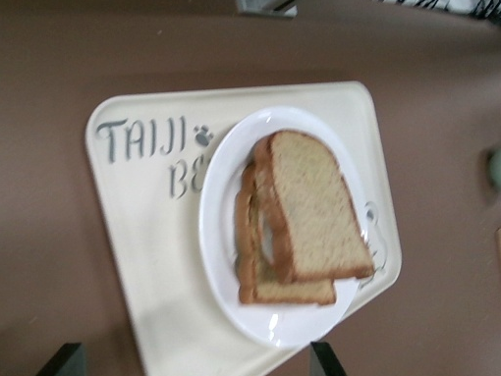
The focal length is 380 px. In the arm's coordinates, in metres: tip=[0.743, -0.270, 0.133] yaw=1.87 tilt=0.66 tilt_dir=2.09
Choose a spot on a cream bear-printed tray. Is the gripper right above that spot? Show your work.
Cream bear-printed tray: at (151, 262)
Spot straight below the gripper: (95, 302)
Gap right in the picture ~ 0.045 m
Gap up in the picture ~ 0.025 m
Picture right, in the arm's axes = (cos(yaw), sin(yaw)) = (cos(1.87), sin(1.87)) = (-0.295, 0.956)
Picture up, in the arm's axes = (-sin(yaw), cos(yaw)) = (-0.956, -0.295)
Move = gap right * picture right + gap up * picture up = 0.045 * (-0.295, 0.956) + 0.025 * (-0.956, -0.295) = (-0.037, 0.036) m
Target = tip + move = (0.743, -0.270) + (-0.037, 0.036) = (0.706, -0.234) m
Length of the move = sqrt((-0.037)**2 + 0.036**2) = 0.052 m
Lined up (within 0.02 m)? 0.052 >= 0.02, so no
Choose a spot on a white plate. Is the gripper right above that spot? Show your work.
White plate: at (224, 197)
Spot straight below the gripper: (95, 302)
Gap right in the picture ~ 0.122 m
Gap up in the picture ~ 0.079 m
Picture right, in the arm's axes = (cos(yaw), sin(yaw)) = (cos(1.87), sin(1.87)) = (-0.295, 0.956)
Picture up, in the arm's axes = (-sin(yaw), cos(yaw)) = (-0.956, -0.295)
Move = gap right * picture right + gap up * picture up = 0.122 * (-0.295, 0.956) + 0.079 * (-0.956, -0.295) = (-0.112, 0.093) m
Target = tip + move = (0.743, -0.270) + (-0.112, 0.093) = (0.631, -0.177) m
Length of the move = sqrt((-0.112)**2 + 0.093**2) = 0.146 m
Lined up (within 0.02 m)? 0.146 >= 0.02, so no
